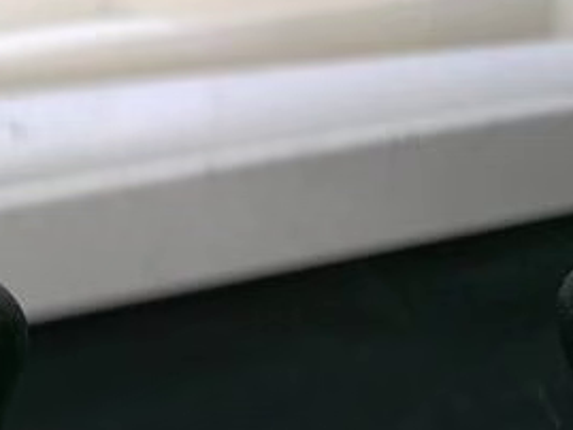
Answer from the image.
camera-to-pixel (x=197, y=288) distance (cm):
20.6
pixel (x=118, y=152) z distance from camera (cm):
18.8
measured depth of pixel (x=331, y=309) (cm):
20.4
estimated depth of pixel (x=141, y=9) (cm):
25.7
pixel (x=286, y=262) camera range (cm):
19.0
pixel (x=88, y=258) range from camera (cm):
17.6
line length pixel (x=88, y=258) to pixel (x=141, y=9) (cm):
10.7
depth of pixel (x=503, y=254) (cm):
21.7
